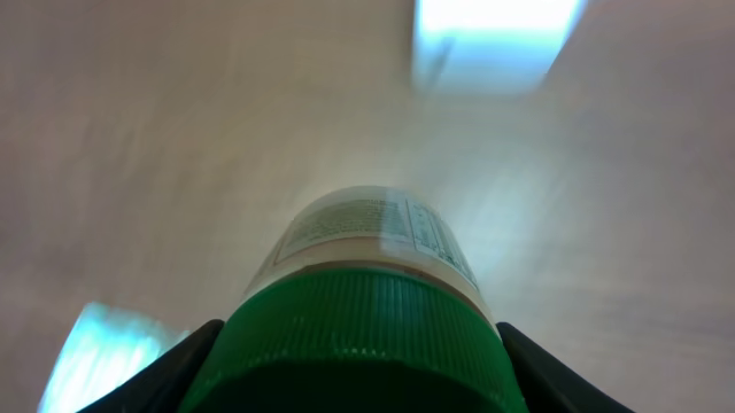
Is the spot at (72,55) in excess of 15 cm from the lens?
Yes

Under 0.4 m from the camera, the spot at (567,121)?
Yes

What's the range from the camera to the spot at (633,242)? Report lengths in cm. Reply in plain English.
The estimated depth of the spot at (633,242) from the camera is 24.6 cm.

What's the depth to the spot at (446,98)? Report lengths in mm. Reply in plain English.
The depth of the spot at (446,98) is 274 mm.

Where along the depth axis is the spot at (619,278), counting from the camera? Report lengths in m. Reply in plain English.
From the viewpoint of this photo, the spot at (619,278) is 0.243 m away.

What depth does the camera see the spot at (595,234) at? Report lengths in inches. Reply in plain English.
The z-distance from the camera to the spot at (595,234) is 9.8 in.

